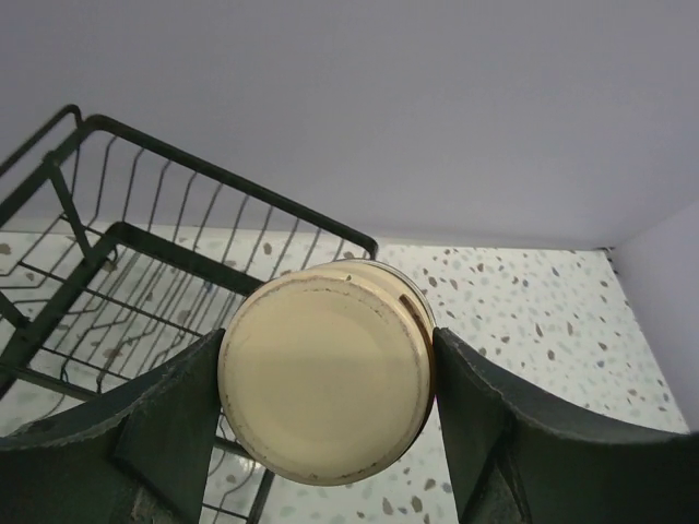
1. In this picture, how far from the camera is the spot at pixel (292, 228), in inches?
26.0 in
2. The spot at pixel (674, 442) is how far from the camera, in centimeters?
4.0 cm
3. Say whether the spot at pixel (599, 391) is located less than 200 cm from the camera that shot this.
yep
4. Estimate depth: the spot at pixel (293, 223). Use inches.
25.7 in
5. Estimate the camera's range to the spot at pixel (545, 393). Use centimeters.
8.9 cm
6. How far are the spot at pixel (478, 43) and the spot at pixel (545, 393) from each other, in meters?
0.423 m
